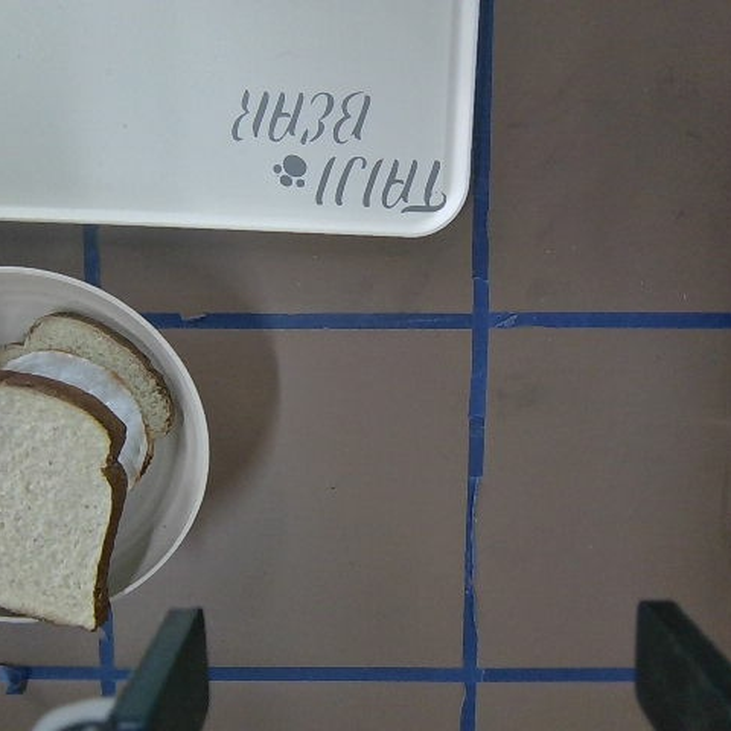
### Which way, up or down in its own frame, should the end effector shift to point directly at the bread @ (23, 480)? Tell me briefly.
You'd move down.

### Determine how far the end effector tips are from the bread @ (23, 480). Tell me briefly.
27.7 cm.

